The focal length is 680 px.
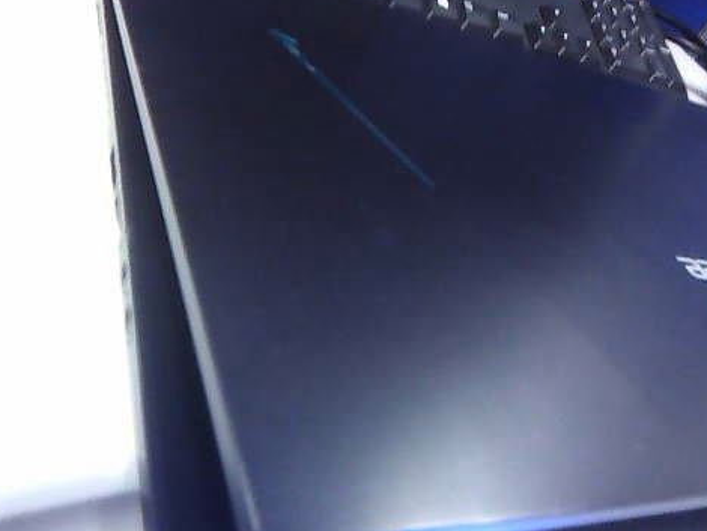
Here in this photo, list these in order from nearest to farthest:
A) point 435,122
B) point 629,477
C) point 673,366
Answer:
point 629,477 → point 673,366 → point 435,122

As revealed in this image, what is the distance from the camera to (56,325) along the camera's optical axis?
15.5 cm

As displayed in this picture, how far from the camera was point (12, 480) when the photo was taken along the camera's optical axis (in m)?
0.13

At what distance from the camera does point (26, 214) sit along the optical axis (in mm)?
172

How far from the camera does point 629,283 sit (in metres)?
0.21

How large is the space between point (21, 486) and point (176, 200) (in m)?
0.07

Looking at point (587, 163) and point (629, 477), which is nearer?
point (629, 477)

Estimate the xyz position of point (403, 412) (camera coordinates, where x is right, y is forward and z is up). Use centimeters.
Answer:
(1.0, 13.5, -2.9)

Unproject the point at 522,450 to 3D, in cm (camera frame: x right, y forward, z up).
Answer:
(3.4, 14.0, -3.8)

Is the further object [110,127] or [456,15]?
[456,15]

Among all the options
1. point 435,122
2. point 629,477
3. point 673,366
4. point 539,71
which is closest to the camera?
point 629,477

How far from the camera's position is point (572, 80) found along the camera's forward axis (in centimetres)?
33.9

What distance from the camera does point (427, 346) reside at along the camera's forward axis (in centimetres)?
15.3

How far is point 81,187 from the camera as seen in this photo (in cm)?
18.5

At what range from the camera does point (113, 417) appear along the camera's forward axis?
14.6 cm

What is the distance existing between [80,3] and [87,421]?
165 mm

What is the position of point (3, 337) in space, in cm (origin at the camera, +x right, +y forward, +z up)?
(-7.5, 14.8, -1.6)

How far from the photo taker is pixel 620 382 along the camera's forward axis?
17.2 cm

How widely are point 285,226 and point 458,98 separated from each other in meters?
0.14

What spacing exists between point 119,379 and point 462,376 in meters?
0.08

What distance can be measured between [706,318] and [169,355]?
0.16 metres

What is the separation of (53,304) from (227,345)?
5.4 cm

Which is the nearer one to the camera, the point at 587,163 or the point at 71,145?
the point at 71,145
